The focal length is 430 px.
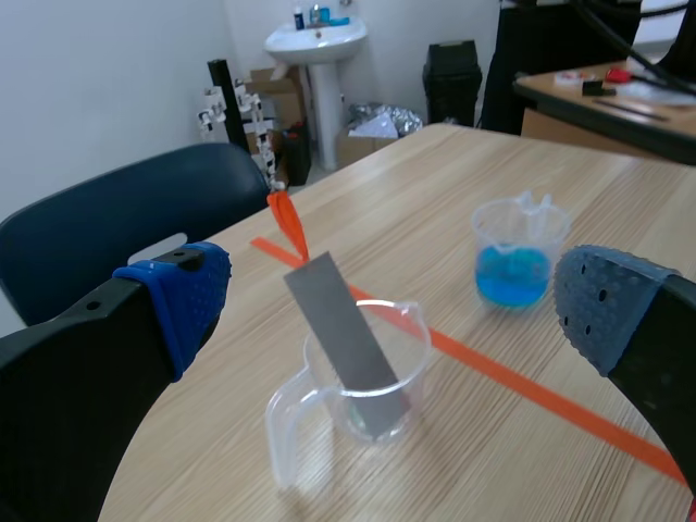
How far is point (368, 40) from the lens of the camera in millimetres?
2555

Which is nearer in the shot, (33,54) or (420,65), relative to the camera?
(33,54)

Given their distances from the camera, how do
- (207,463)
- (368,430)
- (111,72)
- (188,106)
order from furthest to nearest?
(188,106), (111,72), (207,463), (368,430)

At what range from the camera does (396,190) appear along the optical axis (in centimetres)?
69.4

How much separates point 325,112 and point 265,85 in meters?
0.377

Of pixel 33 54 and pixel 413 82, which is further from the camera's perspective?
pixel 413 82

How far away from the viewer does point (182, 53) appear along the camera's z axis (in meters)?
1.749

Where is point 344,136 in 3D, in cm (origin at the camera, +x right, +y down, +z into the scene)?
(-4.2, -76.6, 247.5)

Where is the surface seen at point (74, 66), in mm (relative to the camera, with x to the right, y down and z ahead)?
(-774, -565, 1182)

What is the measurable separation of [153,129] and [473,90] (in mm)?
1741

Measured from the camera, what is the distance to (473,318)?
17.43 inches

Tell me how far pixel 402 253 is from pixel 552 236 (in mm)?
178

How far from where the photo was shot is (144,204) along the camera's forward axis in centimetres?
70.9

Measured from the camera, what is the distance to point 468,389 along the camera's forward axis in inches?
14.68

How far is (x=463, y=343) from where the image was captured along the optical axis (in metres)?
0.417

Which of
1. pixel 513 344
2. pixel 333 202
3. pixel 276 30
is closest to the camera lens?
pixel 513 344

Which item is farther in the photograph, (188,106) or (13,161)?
(188,106)

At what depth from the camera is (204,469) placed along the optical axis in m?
0.337

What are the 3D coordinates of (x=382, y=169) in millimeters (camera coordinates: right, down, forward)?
(55, -179, 768)

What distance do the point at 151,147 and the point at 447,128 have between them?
112.6cm

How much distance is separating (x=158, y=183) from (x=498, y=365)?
2.017ft

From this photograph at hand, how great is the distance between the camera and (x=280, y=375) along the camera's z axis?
16.03 inches

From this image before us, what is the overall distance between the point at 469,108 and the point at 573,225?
7.140 ft
